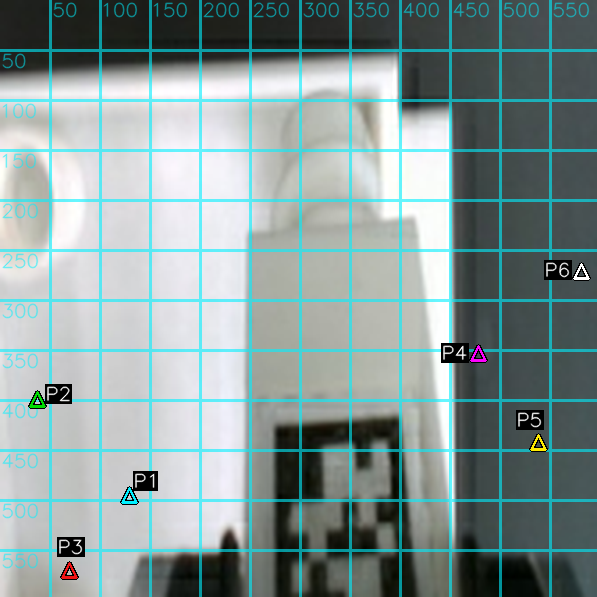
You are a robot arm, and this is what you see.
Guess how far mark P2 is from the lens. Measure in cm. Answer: 23.6
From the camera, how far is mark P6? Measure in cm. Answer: 25.0
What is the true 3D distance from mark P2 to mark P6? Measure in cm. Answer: 23.7
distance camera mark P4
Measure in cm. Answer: 24.9
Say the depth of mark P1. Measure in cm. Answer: 24.0
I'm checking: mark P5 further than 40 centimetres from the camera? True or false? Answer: false
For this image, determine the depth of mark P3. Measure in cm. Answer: 24.1
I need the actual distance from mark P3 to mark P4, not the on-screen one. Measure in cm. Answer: 18.4
